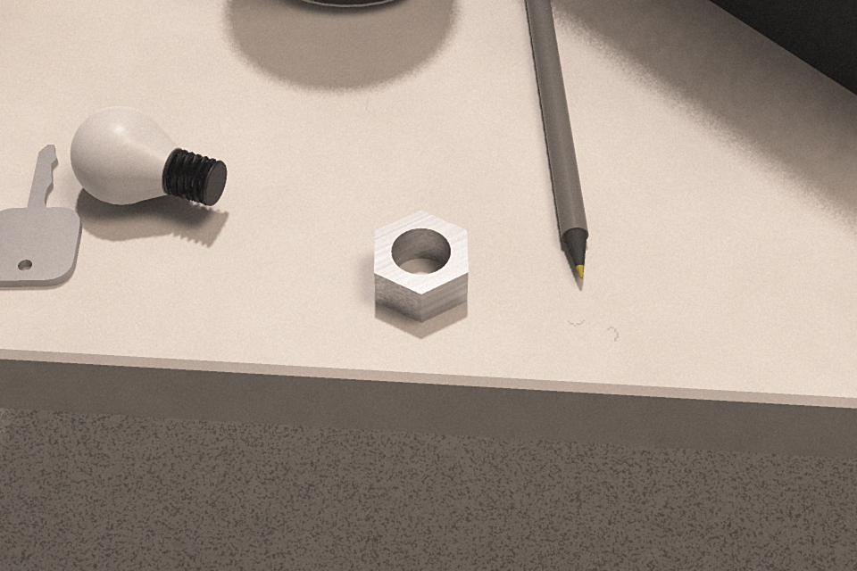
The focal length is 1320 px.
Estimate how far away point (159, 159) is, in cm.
37.4
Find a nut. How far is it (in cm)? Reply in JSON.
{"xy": [420, 244], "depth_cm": 37.5}
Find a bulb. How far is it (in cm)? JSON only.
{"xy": [140, 161], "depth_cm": 37.3}
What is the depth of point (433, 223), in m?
0.370
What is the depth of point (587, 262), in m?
0.379
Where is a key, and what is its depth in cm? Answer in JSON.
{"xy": [39, 235], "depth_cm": 38.2}
